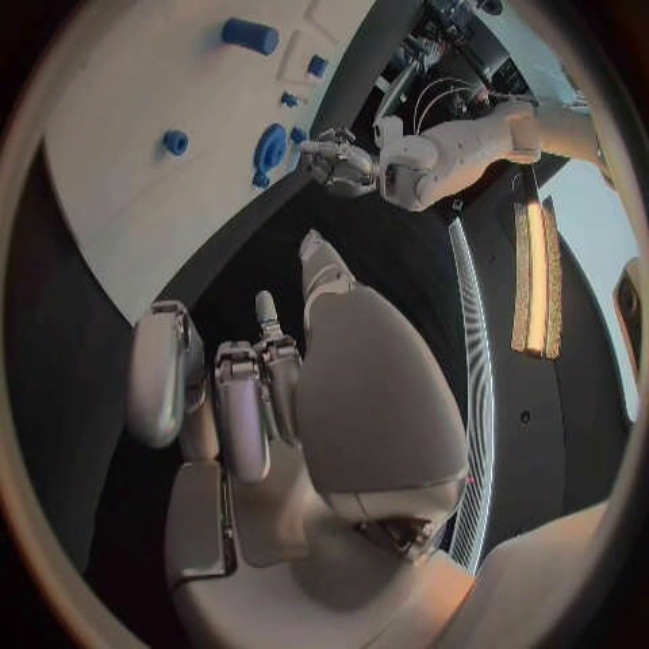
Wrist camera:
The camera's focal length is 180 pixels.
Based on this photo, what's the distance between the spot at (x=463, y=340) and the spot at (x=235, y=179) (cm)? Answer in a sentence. Measured in 3D, the distance from the spot at (x=463, y=340) to the spot at (x=235, y=179) is 193.5 cm.
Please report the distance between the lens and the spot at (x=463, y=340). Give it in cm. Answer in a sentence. From the lens, the spot at (x=463, y=340) is about 141.7 cm away.
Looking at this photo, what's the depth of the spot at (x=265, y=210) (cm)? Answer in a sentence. The estimated depth of the spot at (x=265, y=210) from the camera is 37.6 cm.
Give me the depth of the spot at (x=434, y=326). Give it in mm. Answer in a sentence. Relative to the camera, the spot at (x=434, y=326) sits at a depth of 1221 mm.
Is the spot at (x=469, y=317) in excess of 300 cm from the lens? Nope.
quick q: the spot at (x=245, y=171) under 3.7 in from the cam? Nope.
